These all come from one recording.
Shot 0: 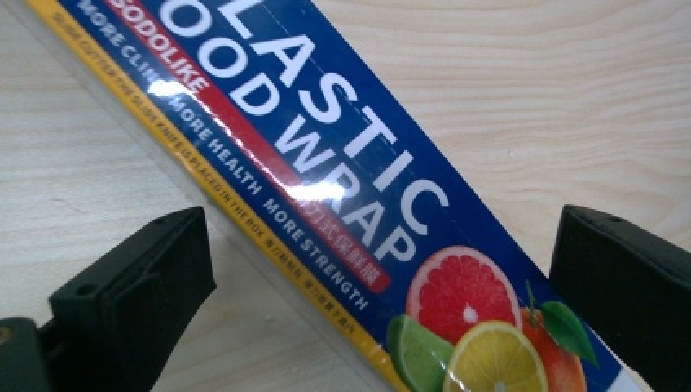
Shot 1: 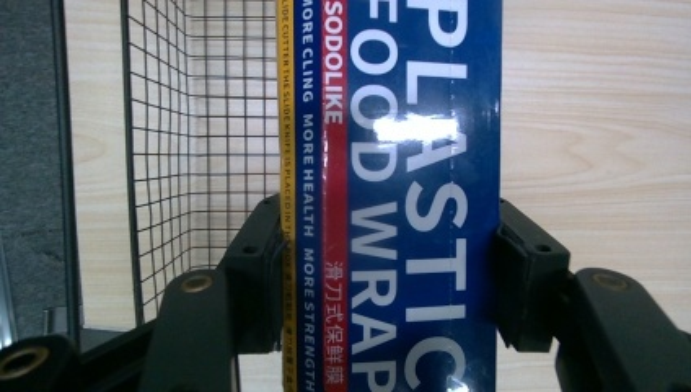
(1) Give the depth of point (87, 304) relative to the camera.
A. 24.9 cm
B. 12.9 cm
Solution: A
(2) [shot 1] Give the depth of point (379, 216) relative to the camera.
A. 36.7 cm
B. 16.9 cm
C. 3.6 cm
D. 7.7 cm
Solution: D
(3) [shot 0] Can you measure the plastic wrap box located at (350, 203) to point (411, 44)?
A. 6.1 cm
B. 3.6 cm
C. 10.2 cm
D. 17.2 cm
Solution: C
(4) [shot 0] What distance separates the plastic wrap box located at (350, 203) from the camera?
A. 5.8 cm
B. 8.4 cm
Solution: B
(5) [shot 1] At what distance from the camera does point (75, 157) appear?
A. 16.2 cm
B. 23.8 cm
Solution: B
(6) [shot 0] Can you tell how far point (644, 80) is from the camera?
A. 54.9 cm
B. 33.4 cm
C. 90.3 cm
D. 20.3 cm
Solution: D
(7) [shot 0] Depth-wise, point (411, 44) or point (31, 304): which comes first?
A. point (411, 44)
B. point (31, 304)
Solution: B
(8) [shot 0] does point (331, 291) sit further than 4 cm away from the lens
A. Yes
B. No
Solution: A
